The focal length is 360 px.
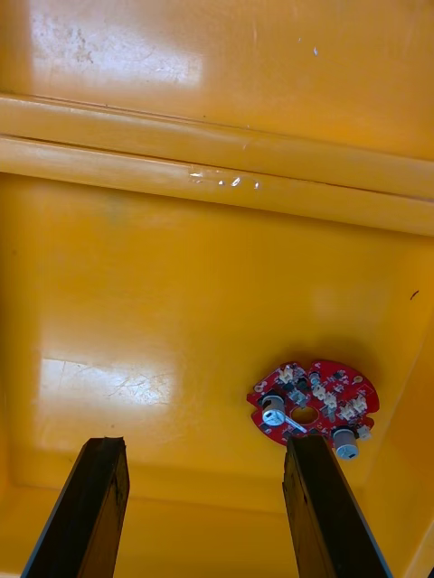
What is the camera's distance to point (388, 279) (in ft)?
0.77

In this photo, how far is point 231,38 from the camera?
0.622ft

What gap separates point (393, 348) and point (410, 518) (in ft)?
0.39

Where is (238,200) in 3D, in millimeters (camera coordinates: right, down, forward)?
(13, -35, 155)

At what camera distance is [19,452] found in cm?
28.7

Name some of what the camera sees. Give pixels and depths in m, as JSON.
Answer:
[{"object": "round red circuit board", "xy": [312, 403], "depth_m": 0.255}]

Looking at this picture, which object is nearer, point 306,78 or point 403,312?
point 306,78

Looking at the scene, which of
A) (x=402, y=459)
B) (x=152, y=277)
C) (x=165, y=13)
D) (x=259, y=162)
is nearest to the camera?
(x=259, y=162)

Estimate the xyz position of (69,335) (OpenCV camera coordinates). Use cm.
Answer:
(-9.9, 3.9, 25.1)

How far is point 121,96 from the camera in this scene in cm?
20.0

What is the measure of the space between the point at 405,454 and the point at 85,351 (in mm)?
244

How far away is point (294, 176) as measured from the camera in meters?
0.15

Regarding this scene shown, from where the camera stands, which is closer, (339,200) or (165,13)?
(339,200)

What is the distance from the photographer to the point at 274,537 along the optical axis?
294mm

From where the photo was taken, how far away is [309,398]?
9.98 inches

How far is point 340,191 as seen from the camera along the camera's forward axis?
0.15 m

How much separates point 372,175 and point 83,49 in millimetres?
166

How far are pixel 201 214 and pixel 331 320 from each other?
11.5 cm
